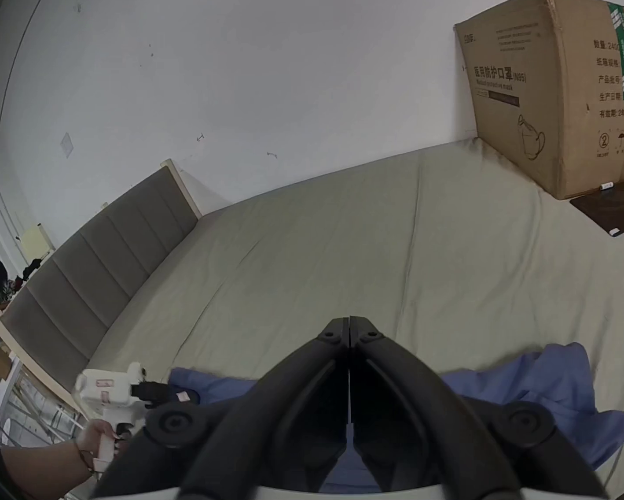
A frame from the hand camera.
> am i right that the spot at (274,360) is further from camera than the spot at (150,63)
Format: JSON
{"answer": false}
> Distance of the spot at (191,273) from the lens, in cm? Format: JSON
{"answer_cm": 83.1}
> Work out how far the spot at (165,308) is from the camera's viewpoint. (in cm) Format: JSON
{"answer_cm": 71.2}
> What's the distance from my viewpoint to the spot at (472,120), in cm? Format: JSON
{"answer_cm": 81.2}
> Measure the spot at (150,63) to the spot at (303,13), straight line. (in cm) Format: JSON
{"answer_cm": 84.4}
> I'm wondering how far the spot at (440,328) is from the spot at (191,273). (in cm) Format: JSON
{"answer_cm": 79.1}
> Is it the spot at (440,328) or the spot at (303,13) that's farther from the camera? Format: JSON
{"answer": "spot at (303,13)"}
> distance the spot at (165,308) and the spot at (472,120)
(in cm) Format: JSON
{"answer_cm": 137.3}
